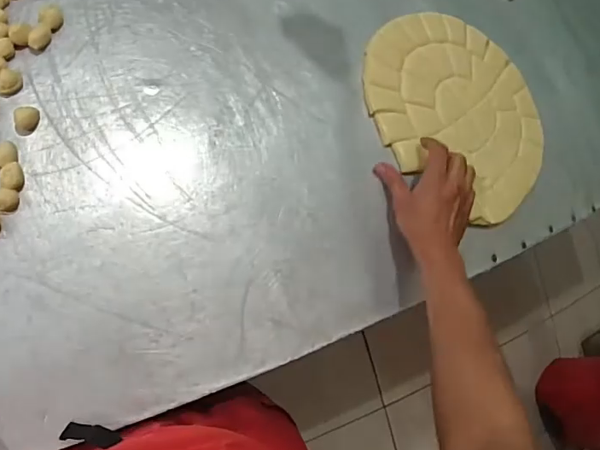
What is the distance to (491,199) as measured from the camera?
28.73 inches

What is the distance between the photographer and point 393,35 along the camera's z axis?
0.740m

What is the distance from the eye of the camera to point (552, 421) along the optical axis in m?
1.688

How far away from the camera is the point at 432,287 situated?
0.583 metres

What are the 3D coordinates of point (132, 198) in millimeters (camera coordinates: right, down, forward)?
(-191, -32, 586)

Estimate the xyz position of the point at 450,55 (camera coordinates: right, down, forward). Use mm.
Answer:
(240, -257, 756)

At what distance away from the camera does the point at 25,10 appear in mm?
593

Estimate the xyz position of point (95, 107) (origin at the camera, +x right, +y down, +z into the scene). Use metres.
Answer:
(-0.240, -0.148, 0.593)

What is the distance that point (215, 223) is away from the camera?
2.003 feet

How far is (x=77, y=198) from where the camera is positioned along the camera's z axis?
56.3cm

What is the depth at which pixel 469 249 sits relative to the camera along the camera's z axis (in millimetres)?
711

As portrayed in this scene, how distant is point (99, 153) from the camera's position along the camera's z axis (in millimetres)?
582
